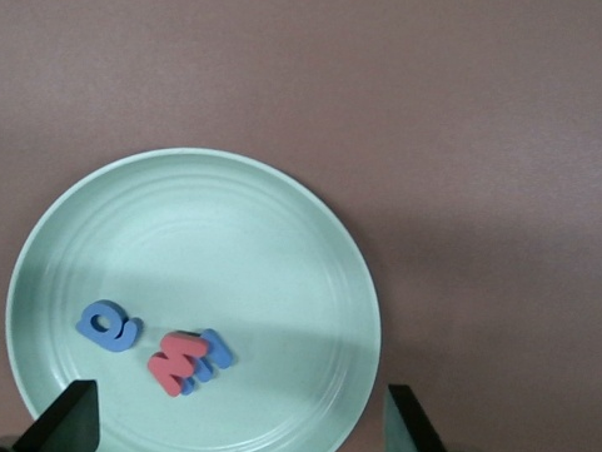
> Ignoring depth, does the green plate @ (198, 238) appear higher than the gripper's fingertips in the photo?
yes
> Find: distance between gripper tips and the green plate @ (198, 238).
approx. 125 millimetres
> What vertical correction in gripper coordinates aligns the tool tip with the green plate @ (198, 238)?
45 millimetres up
